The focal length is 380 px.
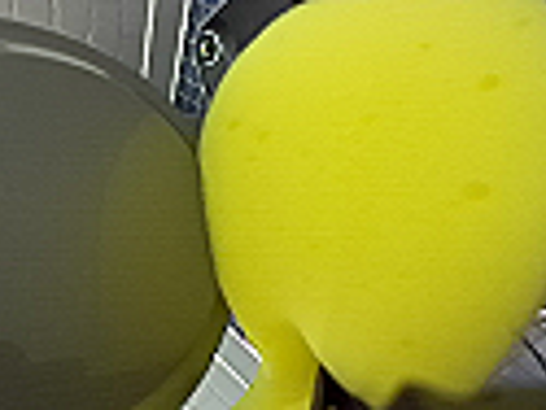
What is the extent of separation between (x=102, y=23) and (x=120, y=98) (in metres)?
0.90

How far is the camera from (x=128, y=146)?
4.66 inches

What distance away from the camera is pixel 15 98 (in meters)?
0.10

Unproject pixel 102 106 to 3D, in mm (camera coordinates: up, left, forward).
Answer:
(29, 50, 115)

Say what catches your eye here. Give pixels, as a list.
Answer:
- closed lid (45,242)
- yellow sponge (404,198)

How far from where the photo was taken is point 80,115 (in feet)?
0.36

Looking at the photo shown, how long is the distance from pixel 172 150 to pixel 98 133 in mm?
23

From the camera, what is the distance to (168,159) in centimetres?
12.6

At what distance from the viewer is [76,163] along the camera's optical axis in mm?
109

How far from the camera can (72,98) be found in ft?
0.36

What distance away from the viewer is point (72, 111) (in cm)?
11.0

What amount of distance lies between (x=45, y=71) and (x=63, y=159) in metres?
0.02

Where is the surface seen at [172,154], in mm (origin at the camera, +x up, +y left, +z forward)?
(16, 33, 127)

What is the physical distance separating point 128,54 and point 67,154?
0.96 metres

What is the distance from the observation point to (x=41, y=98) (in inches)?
4.16
